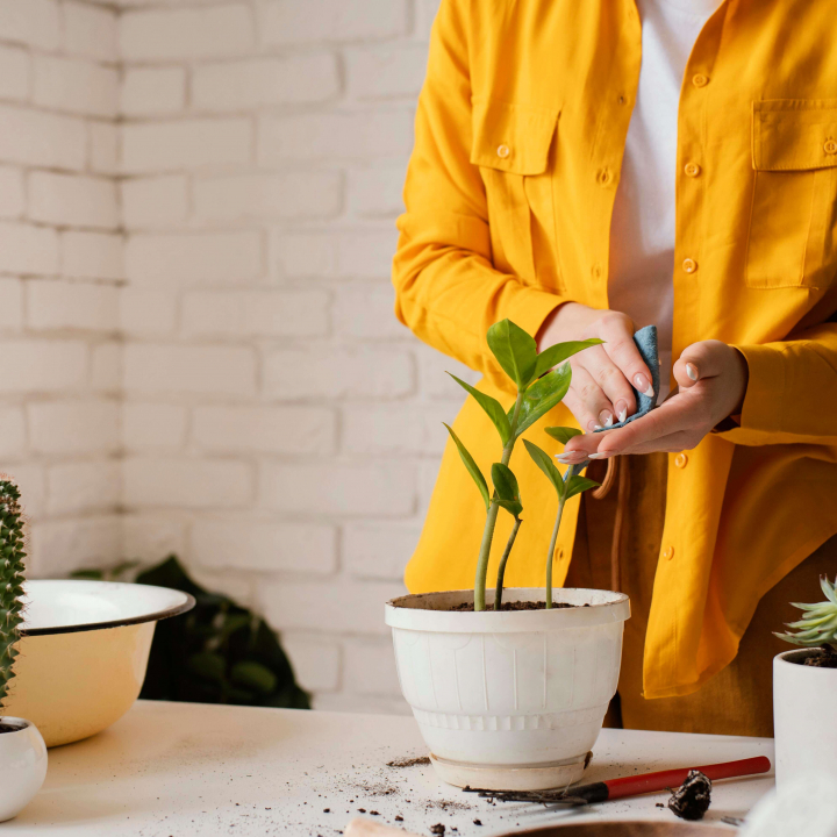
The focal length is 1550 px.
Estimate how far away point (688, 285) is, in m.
1.40
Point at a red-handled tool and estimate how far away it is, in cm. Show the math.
Location: (631, 784)
Opposite edges: (466, 788), (768, 765)
Apparent size = √((768 - 466)² + (788 - 765)²) = 303 px
Actual size ≈ 21.5 cm
Distance from the camera = focal length × actual size / apparent size = 1550 × 21.5 / 303 = 110.0 cm
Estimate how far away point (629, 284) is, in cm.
146.3
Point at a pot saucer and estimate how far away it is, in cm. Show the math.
Location: (510, 774)
Opposite edges: (436, 772), (582, 774)
Apparent size = √((582 - 436)² + (774 - 772)²) = 146 px
Actual size ≈ 10.5 cm
Distance from the camera = focal length × actual size / apparent size = 1550 × 10.5 / 146 = 111.5 cm
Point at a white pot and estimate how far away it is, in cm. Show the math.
Location: (509, 684)
Opposite edges: (400, 681), (616, 684)
Apparent size = √((616 - 400)² + (684 - 681)²) = 216 px
Actual size ≈ 15.3 cm
Distance from the camera = focal length × actual size / apparent size = 1550 × 15.3 / 216 = 109.8 cm
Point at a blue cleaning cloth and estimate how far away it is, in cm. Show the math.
Location: (642, 400)
Opposite edges: (565, 480), (656, 327)
Apparent size = √((656 - 565)² + (480 - 327)²) = 178 px
Actual size ≈ 14.1 cm
Distance from the camera = focal length × actual size / apparent size = 1550 × 14.1 / 178 = 122.8 cm
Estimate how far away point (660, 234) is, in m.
1.44
